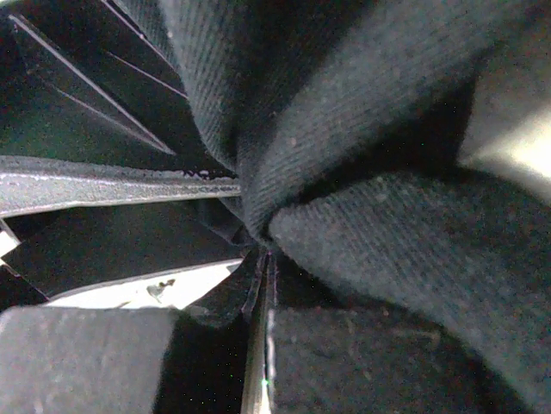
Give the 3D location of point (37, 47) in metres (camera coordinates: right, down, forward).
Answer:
(-0.062, -0.040, 0.085)

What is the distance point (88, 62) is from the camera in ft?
0.324

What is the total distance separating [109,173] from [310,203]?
0.048m

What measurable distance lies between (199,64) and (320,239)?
0.046 m

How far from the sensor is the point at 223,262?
141 millimetres

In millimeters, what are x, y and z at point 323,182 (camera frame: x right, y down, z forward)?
(10, -5, 82)

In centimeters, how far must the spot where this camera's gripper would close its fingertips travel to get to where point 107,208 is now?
7.0

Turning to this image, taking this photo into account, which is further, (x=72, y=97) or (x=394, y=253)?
(x=72, y=97)

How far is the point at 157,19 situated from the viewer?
86mm

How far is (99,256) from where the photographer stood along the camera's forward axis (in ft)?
0.421

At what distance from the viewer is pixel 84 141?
0.083 m

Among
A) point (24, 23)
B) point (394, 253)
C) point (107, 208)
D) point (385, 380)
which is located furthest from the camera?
point (107, 208)

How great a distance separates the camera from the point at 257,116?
0.085 meters

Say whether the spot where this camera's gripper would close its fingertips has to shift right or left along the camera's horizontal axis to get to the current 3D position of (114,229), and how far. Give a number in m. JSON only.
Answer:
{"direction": "left", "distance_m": 0.062}

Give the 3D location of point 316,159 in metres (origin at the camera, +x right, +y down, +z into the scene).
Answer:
(0.008, -0.010, 0.078)

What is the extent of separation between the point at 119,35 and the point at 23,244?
0.085 metres

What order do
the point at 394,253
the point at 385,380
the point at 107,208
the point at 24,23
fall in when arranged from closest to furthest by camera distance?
1. the point at 385,380
2. the point at 394,253
3. the point at 24,23
4. the point at 107,208

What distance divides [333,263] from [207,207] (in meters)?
0.090

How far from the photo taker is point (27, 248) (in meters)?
0.124

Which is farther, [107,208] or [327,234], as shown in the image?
[107,208]

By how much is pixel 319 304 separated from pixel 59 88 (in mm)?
89

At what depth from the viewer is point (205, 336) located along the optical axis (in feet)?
0.140

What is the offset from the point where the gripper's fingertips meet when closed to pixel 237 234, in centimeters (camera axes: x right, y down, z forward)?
(-1.5, -0.6, 0.0)

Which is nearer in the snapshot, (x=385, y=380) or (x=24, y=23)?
(x=385, y=380)

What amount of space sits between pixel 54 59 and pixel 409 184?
0.302ft

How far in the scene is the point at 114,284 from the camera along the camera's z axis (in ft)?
0.408
